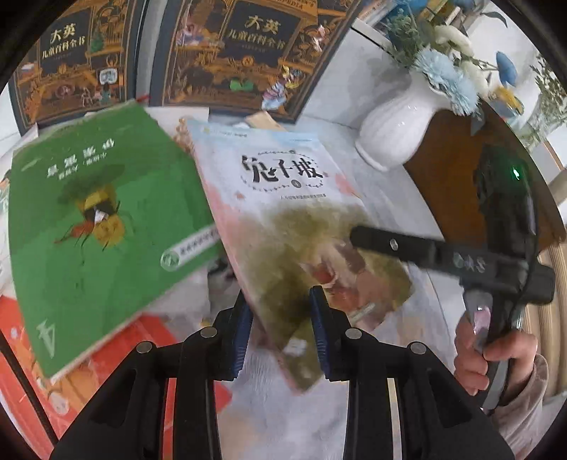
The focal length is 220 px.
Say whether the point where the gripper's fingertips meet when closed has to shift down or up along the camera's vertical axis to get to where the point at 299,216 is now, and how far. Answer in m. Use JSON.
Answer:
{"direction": "up", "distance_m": 0.050}

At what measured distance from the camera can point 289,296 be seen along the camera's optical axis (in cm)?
12.6

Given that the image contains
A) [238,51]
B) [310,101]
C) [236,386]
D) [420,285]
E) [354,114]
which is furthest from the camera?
[354,114]

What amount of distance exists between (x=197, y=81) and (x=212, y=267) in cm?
20.5

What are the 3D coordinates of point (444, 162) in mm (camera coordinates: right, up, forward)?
(310, 139, 310)

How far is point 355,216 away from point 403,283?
8.2 centimetres

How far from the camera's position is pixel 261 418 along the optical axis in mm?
94

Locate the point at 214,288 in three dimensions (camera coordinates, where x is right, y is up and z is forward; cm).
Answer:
(-3.9, -3.1, 12.1)

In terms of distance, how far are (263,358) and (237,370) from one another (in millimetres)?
48

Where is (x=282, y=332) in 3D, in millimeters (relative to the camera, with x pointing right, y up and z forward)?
(1, -55, 114)

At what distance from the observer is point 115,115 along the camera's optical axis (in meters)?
0.15

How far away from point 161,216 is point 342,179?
0.614 ft

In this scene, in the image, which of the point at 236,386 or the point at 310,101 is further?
the point at 310,101

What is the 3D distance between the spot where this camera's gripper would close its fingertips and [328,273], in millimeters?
41

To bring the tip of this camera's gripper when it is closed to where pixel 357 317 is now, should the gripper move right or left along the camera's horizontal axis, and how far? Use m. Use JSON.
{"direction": "right", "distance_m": 0.055}

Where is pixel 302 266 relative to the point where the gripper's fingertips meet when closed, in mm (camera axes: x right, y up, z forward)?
(14, 14, 12)

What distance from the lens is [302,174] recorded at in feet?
0.66

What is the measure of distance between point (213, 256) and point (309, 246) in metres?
0.07

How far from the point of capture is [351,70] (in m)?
0.25

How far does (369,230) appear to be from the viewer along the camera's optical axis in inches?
5.86

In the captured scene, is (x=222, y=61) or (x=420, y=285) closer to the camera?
(x=222, y=61)

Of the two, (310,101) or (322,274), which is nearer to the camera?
(322,274)

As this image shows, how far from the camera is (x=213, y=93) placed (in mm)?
204

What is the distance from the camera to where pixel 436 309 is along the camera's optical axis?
20.5 centimetres

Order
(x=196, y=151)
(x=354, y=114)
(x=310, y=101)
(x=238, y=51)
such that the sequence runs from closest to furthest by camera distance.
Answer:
(x=196, y=151)
(x=238, y=51)
(x=310, y=101)
(x=354, y=114)

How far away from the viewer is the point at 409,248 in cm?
11.9

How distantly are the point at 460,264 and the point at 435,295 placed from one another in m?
0.17
